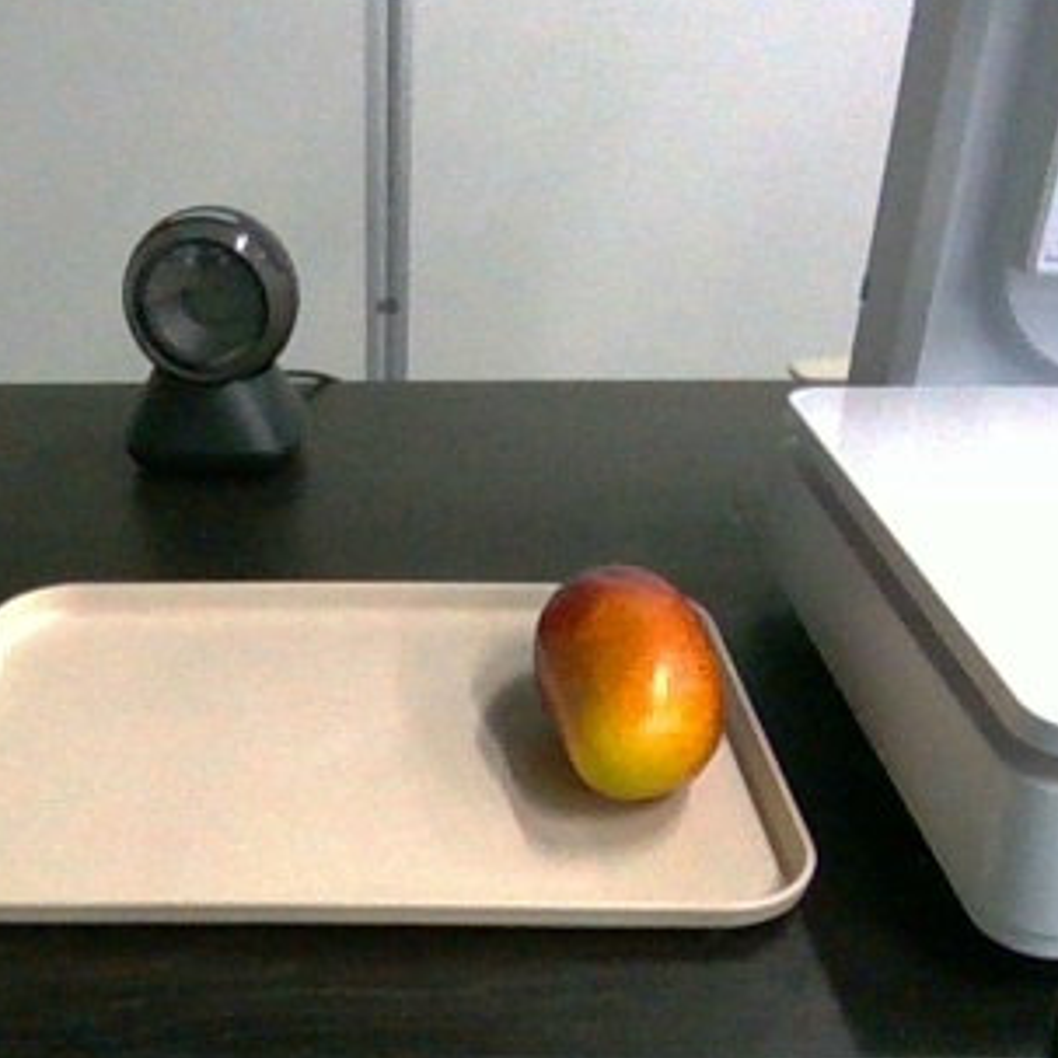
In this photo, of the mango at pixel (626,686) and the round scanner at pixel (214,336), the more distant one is the round scanner.
